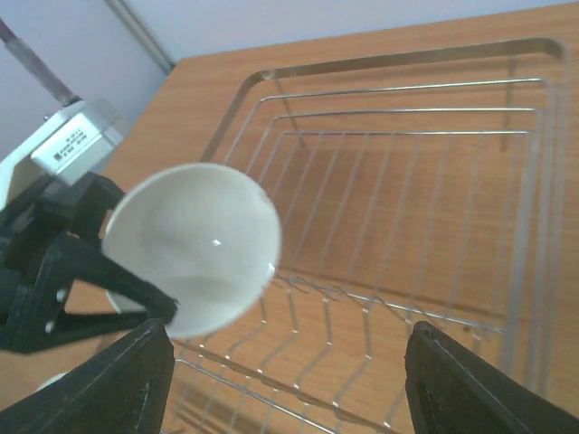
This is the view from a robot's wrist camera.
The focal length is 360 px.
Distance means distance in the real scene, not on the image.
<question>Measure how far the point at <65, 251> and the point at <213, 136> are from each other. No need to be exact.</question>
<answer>432 millimeters</answer>
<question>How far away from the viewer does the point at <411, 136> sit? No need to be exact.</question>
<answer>414 millimeters</answer>
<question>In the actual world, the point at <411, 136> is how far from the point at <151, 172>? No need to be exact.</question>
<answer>422 millimeters</answer>
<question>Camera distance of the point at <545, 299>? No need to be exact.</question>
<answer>278 millimeters</answer>
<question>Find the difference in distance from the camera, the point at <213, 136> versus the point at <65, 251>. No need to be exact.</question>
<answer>405 millimeters</answer>
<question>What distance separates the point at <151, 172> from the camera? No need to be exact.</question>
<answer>605 millimeters</answer>
